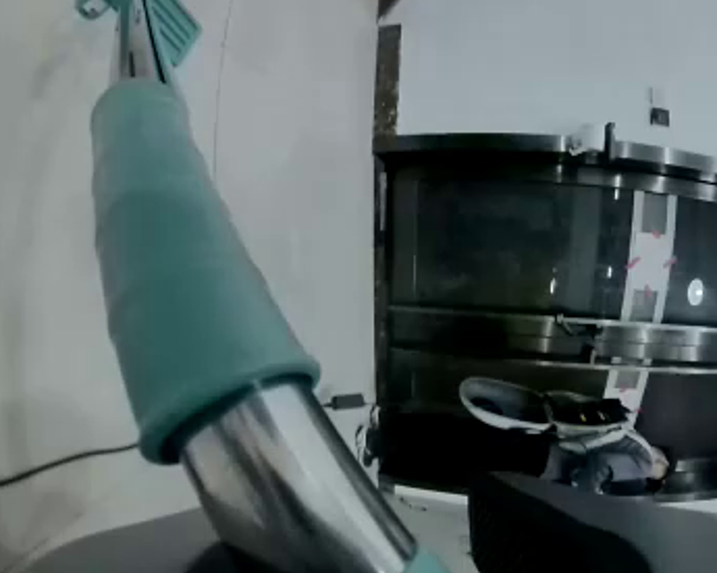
1. Checking: how far is the surface at (352, 67) from my camera right now? [centimeters] Tell me briefly.
Depth: 116 cm.
2. Checking: how far is the surface at (691, 420) from my camera right now? [centimeters] Tell me briefly.
Depth: 106 cm.
3. Checking: how far is the surface at (651, 362) from my camera right now? [centimeters] Tell me briefly.
Depth: 114 cm.
4. Checking: how far is the surface at (483, 256) from my camera right now? [centimeters] Tell me briefly.
Depth: 139 cm.
5. Checking: how far is the surface at (362, 312) from my camera right now? [centimeters] Tell me briefly.
Depth: 137 cm.
6. Checking: how far is the surface at (501, 198) from my camera right now? [centimeters] Tell me briefly.
Depth: 131 cm.
